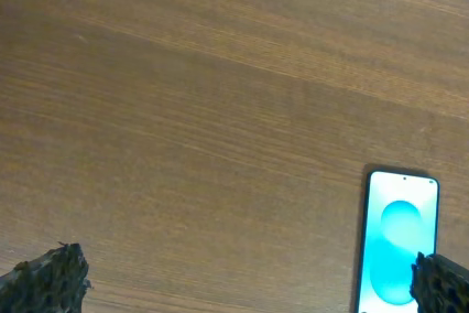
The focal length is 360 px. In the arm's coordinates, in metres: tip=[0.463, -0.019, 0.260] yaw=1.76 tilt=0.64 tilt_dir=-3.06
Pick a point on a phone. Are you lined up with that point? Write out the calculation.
Phone: pixel (399, 233)
Going straight down, the gripper lands at: (233, 225)
Error right in the image ~ 0.168 m
Error up in the image ~ -0.007 m
Image right, in the arm's axes = (cos(yaw), sin(yaw)) = (cos(1.76), sin(1.76)) = (-0.188, 0.982)
Image up, in the arm's axes = (-sin(yaw), cos(yaw)) = (-0.982, -0.188)
Move = error right * image right + error up * image up = 0.168 * (-0.188, 0.982) + (-0.007) * (-0.982, -0.188) = (-0.025, 0.166) m
New position = tip + move = (0.463, -0.019) + (-0.025, 0.166) = (0.438, 0.147) m
Length of the move = sqrt((-0.025)**2 + 0.166**2) = 0.168 m
Lined up (within 0.02 m)? 0.168 >= 0.02, so no
